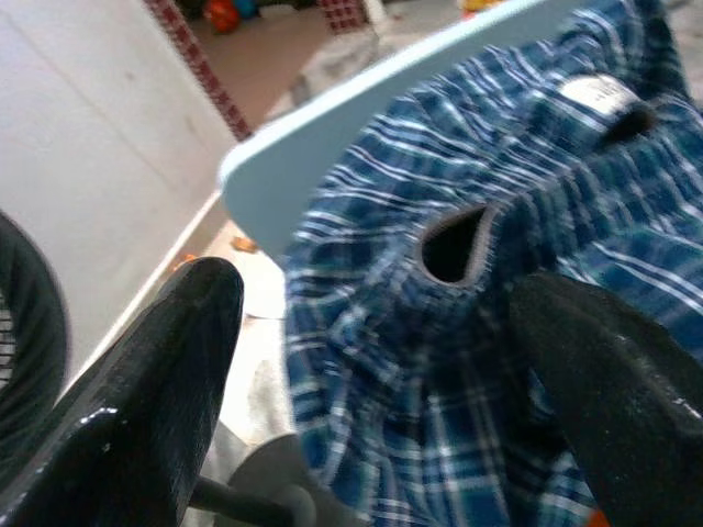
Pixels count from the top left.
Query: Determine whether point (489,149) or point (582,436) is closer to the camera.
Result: point (582,436)
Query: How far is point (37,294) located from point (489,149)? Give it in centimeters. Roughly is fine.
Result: ~34 cm
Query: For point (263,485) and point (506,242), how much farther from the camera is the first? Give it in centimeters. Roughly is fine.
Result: ~72 cm
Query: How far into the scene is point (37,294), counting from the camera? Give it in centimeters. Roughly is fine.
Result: ~34 cm
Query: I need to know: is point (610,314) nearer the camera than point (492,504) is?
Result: yes
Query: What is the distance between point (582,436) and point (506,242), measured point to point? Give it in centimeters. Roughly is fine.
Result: ~9 cm
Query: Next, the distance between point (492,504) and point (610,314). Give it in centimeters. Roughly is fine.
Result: ~9 cm
